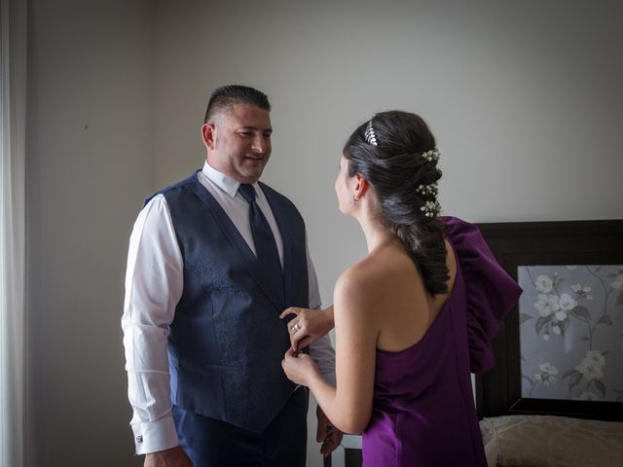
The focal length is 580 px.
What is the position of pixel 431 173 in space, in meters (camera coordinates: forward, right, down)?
(1.34, 0.28, -0.14)

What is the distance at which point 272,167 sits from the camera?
3.13 m

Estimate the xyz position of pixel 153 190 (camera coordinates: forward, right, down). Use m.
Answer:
(3.21, -0.87, -0.24)

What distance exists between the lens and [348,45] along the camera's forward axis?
3.03 meters

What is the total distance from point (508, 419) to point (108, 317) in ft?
6.20

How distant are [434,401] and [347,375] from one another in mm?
221

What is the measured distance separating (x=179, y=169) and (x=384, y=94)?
1.18m

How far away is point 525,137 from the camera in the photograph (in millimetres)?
2836

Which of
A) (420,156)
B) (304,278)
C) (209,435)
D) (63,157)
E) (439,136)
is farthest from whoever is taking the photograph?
(439,136)

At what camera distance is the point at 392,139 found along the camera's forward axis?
129cm

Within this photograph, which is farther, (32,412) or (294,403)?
(32,412)

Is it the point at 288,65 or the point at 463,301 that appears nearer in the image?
the point at 463,301

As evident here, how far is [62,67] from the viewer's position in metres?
2.49

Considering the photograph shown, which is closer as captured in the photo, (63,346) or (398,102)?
(63,346)

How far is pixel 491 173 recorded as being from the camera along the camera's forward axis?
288cm

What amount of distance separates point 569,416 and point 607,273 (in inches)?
26.5

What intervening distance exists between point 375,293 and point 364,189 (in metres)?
0.26

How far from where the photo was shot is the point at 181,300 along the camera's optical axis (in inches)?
69.1

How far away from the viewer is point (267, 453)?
1756mm

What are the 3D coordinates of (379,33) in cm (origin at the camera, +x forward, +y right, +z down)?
(298, 35, -102)

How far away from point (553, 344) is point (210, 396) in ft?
5.65

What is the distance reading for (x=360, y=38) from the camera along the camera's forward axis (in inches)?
118

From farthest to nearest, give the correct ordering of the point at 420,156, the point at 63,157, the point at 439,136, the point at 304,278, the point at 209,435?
the point at 439,136, the point at 63,157, the point at 304,278, the point at 209,435, the point at 420,156
